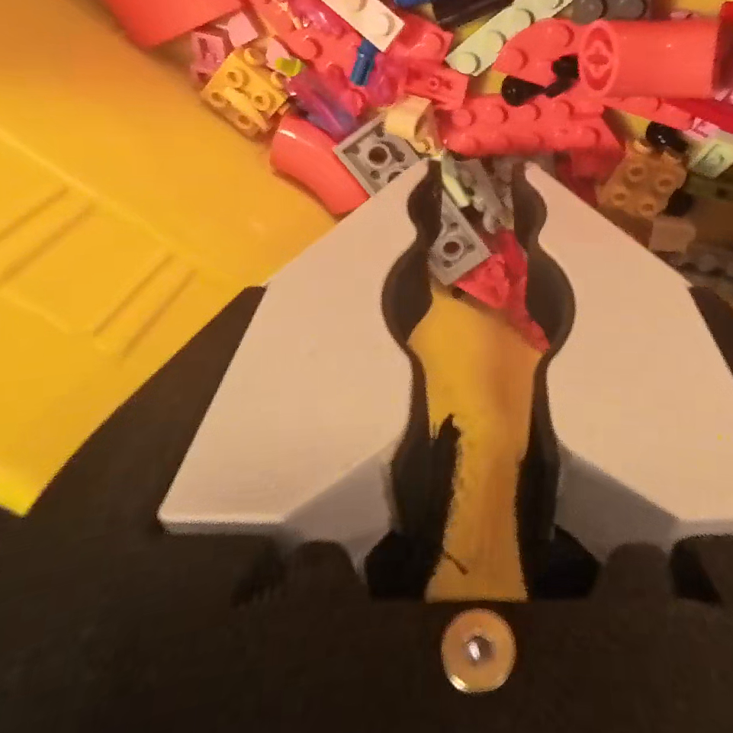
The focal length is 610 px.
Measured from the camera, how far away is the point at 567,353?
0.08m

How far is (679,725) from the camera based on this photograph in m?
0.05

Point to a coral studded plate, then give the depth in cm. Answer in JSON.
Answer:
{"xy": [538, 130], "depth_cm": 13.4}

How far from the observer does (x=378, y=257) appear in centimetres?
10.2

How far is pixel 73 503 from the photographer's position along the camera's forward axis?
0.252 ft

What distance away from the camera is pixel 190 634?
6.2 centimetres

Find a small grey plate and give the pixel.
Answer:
[451,240]

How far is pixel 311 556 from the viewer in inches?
2.64

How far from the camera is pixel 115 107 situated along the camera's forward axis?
0.14 meters

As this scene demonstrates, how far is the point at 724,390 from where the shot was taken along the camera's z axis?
0.241 ft
